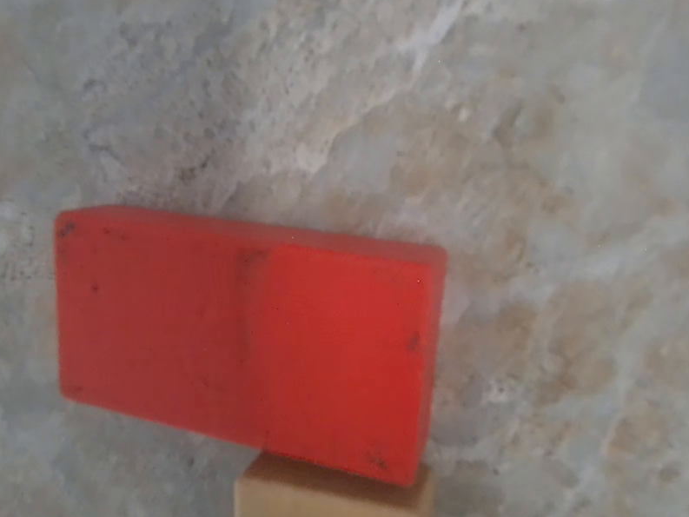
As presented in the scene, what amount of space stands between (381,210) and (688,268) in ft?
0.14

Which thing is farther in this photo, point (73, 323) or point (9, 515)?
point (9, 515)

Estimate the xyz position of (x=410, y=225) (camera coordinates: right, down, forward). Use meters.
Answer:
(0.010, -0.005, 0.089)

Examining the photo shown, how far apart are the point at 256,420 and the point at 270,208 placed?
0.03 m

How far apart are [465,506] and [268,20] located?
7.8cm

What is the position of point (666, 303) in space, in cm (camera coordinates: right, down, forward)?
(4.4, 0.6, 8.0)

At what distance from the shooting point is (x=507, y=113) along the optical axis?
8.2 cm

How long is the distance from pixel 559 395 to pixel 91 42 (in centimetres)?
9.4

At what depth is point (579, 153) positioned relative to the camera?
0.08m

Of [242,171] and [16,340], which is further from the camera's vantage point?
[16,340]

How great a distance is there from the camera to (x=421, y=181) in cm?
8.7

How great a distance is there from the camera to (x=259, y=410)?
0.09m

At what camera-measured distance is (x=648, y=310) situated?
8.0cm

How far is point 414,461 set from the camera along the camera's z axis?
0.08m

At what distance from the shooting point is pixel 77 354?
0.09 m

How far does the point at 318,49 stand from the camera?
88 mm

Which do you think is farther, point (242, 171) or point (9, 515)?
point (9, 515)

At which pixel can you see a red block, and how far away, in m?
[249, 337], 0.083 m
